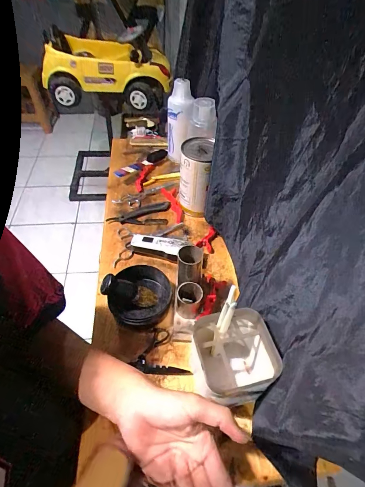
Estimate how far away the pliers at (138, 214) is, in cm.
62.8
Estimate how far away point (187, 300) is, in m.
0.434
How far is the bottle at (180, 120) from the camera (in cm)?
70.0
